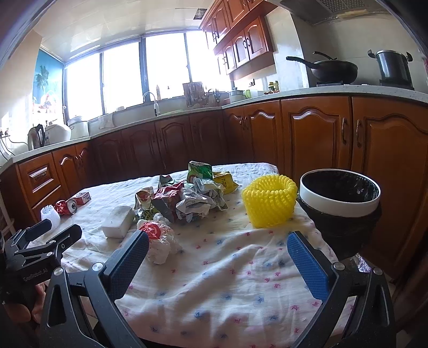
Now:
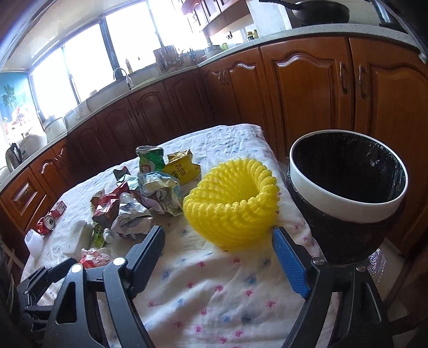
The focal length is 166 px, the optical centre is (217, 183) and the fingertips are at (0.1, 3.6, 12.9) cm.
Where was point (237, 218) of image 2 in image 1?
[278, 198]
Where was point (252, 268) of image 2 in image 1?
[281, 236]
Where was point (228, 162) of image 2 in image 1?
[267, 176]
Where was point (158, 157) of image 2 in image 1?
[209, 171]
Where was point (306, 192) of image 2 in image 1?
[311, 200]
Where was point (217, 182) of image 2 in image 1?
[262, 184]
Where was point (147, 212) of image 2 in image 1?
[207, 201]
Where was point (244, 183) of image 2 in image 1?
[276, 187]
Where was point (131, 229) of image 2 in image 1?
[194, 209]
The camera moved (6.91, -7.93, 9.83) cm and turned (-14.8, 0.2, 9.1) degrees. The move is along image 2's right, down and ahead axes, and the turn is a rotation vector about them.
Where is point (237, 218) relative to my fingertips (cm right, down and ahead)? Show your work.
Same point in image 1: (278, 198)
Lens distortion: small
With the camera's turn undone = (278, 198) rotated by (14.8, -0.2, -9.1) degrees = (277, 145)
Disparity in y = 145 - 218 = -73 px
Pixels from centre = 145 - 183 = -38 px
Depth = (focal length * move down - pixels from centre * move ahead) / disparity = (166 * (-7.93) - (-38) * 9.83) / (-73) = (-1316.38 - (-373.54)) / (-73) = -942.84 / (-73) = 12.9 cm
Right of the camera = (x - centre x) * depth / focal length = (237 - 217) * 12.9 / 166 = 1.6 cm
Down from the camera = (y - centre y) * depth / focal length = (218 - 183) * 12.9 / 166 = 2.7 cm
Offset = (right, down, depth) - fingertips = (1.6, 2.7, 12.9) - (0.1, 3.6, 12.9) = (1.5, -0.9, 0.0) cm
Is that point where the fingertips would close? yes
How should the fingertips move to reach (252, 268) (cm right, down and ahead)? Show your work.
Same point in image 1: (281, 236)
Lens distortion: noticeable, but triangulation still works here
With the camera's turn undone = (281, 236) rotated by (14.8, -0.2, -9.1) degrees = (282, 181)
Disparity in y = 181 - 268 = -87 px
Pixels from centre = 181 - 183 = -2 px
Depth = (focal length * move down - pixels from centre * move ahead) / disparity = (166 * (-7.93) - (-2) * 9.83) / (-87) = (-1316.38 - (-19.66)) / (-87) = -1296.72 / (-87) = 14.9 cm
Right of the camera: about 3.5 cm
Down from the camera: about 8.6 cm
Offset = (right, down, depth) - fingertips = (3.5, 8.6, 14.9) - (0.1, 3.6, 12.9) = (3.4, 5.0, 2.0) cm
Is that point where the fingertips would close? no
